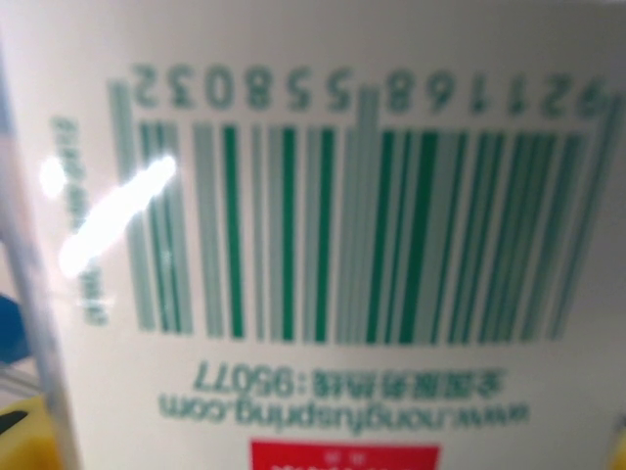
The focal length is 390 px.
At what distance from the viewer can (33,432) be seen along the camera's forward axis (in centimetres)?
5.8

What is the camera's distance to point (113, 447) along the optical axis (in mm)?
53

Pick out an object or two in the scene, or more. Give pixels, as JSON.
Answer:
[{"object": "bottle", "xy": [322, 245]}]

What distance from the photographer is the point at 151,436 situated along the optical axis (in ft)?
0.166
